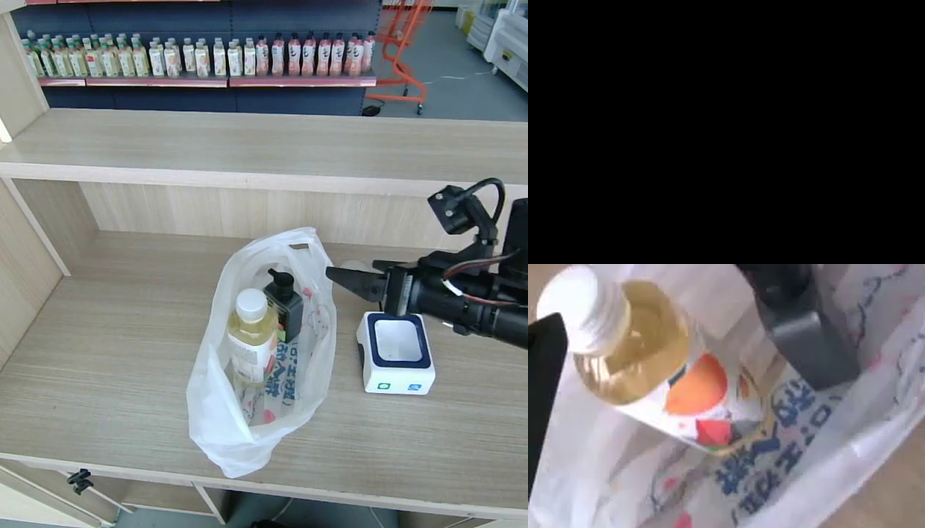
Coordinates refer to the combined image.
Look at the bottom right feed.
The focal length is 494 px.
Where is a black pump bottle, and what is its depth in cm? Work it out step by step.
Location: (794, 310)
Opposite edges: (759, 311), (814, 284)
Size in the image = sqrt((814 - 759)**2 + (311 - 284)**2) = 61 px
Real size ~ 3.4 cm
Depth = focal length * real size / size in the image = 494 * 3.4 / 61 = 27.5 cm
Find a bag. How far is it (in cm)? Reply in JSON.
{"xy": [688, 521], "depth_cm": 34.2}
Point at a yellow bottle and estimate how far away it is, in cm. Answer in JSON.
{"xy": [643, 348], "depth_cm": 24.5}
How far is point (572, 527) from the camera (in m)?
0.34
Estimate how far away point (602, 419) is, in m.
0.37
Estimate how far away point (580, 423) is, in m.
0.36
